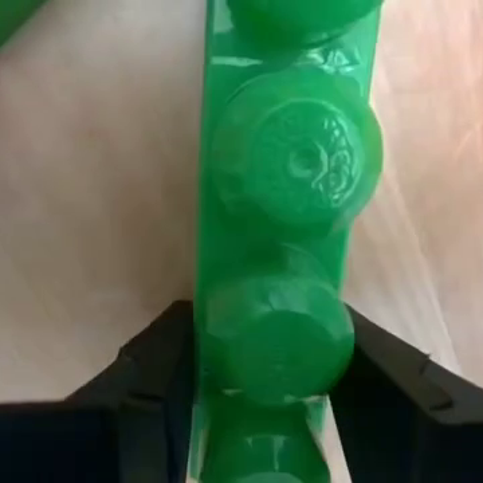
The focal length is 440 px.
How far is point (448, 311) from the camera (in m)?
0.116
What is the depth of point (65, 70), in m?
0.091
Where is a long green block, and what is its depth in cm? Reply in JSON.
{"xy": [291, 160], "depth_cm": 6.5}
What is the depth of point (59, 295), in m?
0.106
